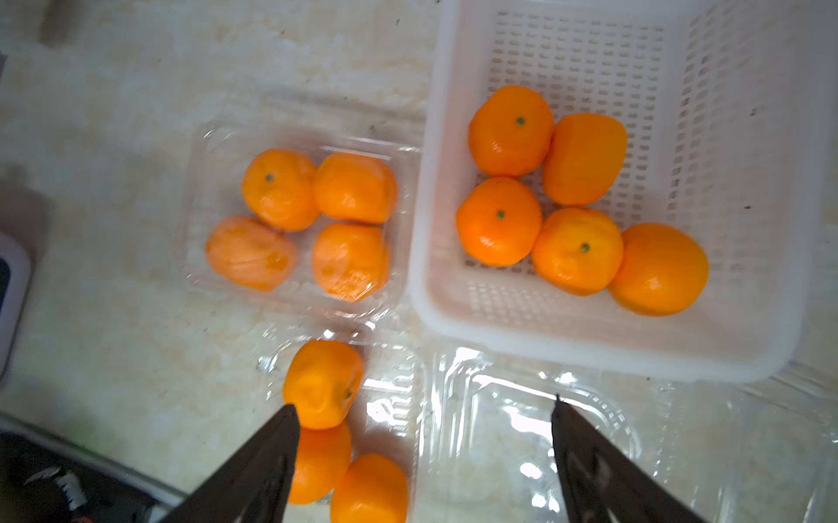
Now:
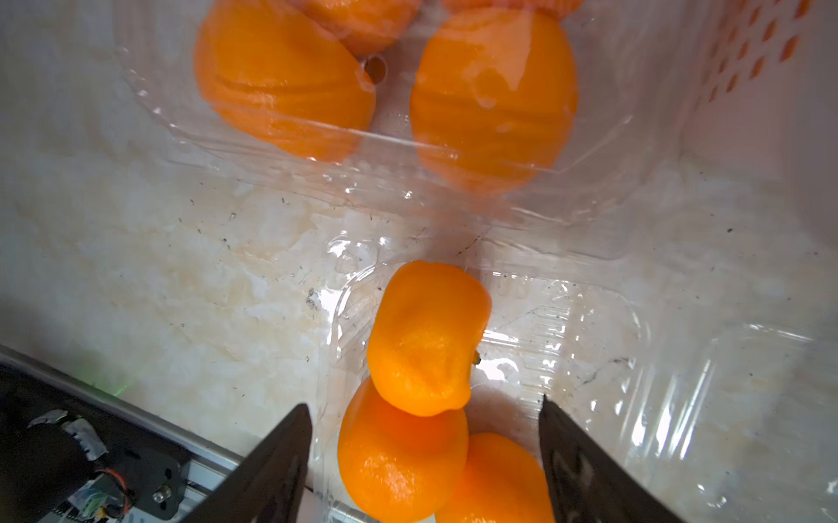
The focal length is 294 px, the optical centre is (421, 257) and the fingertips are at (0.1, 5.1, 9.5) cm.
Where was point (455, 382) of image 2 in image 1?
[325, 404]
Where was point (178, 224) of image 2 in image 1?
[175, 320]
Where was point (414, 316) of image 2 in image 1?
[307, 367]
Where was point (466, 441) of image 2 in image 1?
[348, 452]
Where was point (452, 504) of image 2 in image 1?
[338, 494]
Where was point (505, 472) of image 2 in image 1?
[374, 474]
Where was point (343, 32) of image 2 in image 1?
[278, 230]
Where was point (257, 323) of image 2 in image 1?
[220, 386]
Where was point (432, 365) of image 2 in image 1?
[313, 394]
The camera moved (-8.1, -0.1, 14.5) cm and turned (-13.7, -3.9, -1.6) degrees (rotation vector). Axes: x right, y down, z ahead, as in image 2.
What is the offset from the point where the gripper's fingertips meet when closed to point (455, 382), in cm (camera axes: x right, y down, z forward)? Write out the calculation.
Match in image 1: (325, 404)
Lens distortion: small
Corrected for the turn = (325, 404) rotated by (13.7, 3.9, 1.6) degrees = (351, 320)
Shift in x = 351 − 455 = -104 px
Pixels from centre = 351 − 421 = -70 px
Depth = (focal length × move right − pixels from centre × move ahead) ÷ shift = (294 × (-8.1) − (-70) × 14.5) ÷ (-104) = (-2381.4 − (-1015)) ÷ (-104) = -1366.4 ÷ (-104) = 13.1 cm
Right of the camera ≈ 1.5 cm
Down from the camera ≈ 5.2 cm
From the fingertips = (right, down, depth) − fingertips = (1.5, 5.2, 13.1) − (0.1, 5.1, 9.5) = (1.4, 0.1, 3.6) cm
Between the fingers? no
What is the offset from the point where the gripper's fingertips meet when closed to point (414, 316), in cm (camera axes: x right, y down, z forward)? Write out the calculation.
Match in image 1: (307, 367)
Lens distortion: small
Corrected for the turn = (307, 367) rotated by (13.7, 3.9, 1.6) degrees = (333, 288)
Shift in x = 333 − 414 = -81 px
Pixels from centre = 333 − 421 = -88 px
Depth = (focal length × move right − pixels from centre × move ahead) ÷ shift = (294 × (-8.1) − (-88) × 14.5) ÷ (-81) = (-2381.4 − (-1276)) ÷ (-81) = -1105.4 ÷ (-81) = 13.6 cm
Right of the camera = (x − centre x) × depth ÷ focal length = (414 − 421) × 13.6 ÷ 294 = -0.3 cm
Down from the camera = (y − centre y) × depth ÷ focal length = (316 − 257) × 13.6 ÷ 294 = 2.7 cm
From the fingertips = (right, down, depth) − fingertips = (-0.3, 2.7, 13.6) − (0.1, 5.1, 9.5) = (-0.4, -2.4, 4.1) cm
Between the fingers? no
